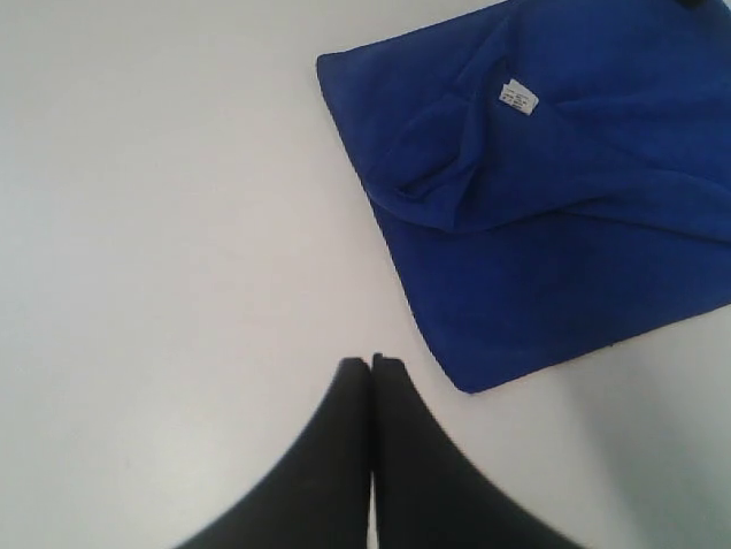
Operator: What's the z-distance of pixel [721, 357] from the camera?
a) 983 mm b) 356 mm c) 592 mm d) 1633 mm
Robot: b
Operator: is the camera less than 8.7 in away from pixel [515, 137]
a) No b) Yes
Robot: a
